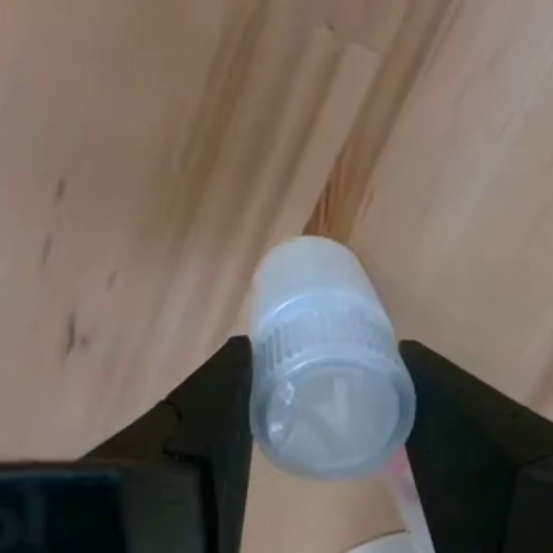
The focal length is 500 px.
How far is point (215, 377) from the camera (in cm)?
8.6
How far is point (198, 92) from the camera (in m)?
0.13
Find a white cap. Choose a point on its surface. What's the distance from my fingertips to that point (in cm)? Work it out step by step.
Where the fingertips would meet: at (334, 367), depth ≈ 11.0 cm
White cap: at (334, 389), depth ≈ 9.3 cm
Ahead = object depth - fingertip depth = 9.3 - 11.0 = -1.7 cm
Right of the fingertips ≈ -0.2 cm
Down from the fingertips ≈ 0.1 cm
Total distance = √(ahead² + right² + down²) = √((-1.7)² + (-0.2)² + 0.1²) = 1.7 cm
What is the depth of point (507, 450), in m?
0.06
